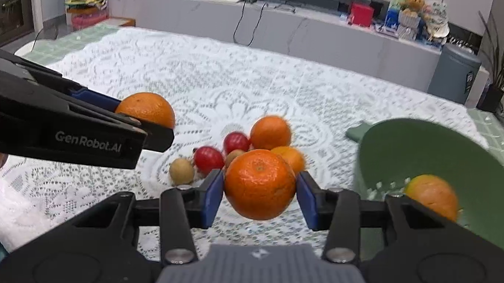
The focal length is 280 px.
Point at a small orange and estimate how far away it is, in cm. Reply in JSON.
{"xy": [259, 183], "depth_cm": 13.6}
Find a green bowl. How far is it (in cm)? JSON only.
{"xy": [396, 150], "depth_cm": 26.7}
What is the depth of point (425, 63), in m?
1.402
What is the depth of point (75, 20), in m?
1.793
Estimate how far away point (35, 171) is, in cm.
23.0
